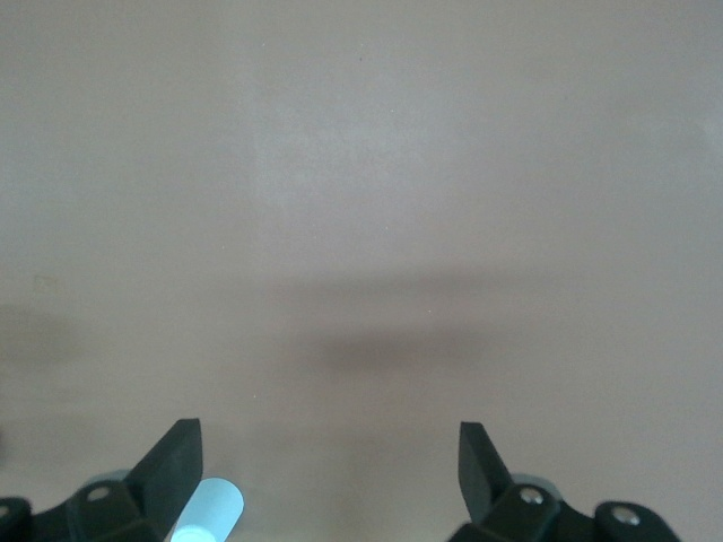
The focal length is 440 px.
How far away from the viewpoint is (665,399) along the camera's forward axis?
57.2 centimetres

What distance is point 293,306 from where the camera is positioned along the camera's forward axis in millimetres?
558

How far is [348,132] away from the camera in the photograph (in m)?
0.52

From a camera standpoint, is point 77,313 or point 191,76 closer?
point 191,76

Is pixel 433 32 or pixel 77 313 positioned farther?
pixel 77 313

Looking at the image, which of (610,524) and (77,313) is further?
(77,313)

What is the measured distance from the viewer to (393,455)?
58.9cm

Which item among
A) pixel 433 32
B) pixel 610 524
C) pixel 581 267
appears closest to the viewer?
pixel 610 524

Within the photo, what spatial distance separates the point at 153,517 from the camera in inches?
4.66

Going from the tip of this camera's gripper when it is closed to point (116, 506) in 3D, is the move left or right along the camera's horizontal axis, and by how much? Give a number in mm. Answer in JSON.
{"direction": "left", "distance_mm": 49}

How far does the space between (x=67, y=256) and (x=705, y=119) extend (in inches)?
31.52

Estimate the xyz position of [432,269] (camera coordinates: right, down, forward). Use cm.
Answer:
(8.5, -0.4, 54.8)

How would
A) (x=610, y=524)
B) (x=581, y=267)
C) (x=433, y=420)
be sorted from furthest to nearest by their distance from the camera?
(x=433, y=420) > (x=581, y=267) > (x=610, y=524)

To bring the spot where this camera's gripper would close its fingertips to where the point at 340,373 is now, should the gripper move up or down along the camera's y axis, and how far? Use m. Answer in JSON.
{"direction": "down", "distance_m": 0.071}

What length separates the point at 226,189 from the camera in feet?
1.75

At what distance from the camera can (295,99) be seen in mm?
517

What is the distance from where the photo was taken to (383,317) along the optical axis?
22.01 inches

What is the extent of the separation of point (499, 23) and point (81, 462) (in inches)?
30.73

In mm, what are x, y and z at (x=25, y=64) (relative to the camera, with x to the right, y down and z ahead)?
(-401, -246, 513)

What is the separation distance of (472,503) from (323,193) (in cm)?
44.4

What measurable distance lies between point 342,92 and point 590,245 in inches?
14.04

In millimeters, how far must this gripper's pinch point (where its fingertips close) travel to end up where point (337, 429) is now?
447

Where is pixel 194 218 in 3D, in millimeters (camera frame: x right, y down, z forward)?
(-210, -67, 541)

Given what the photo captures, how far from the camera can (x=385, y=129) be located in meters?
0.52

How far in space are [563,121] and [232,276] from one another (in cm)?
44.6

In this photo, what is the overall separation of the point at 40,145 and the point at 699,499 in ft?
3.20

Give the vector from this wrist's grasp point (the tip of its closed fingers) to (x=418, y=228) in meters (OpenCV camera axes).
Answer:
(0.078, -0.114, 0.377)
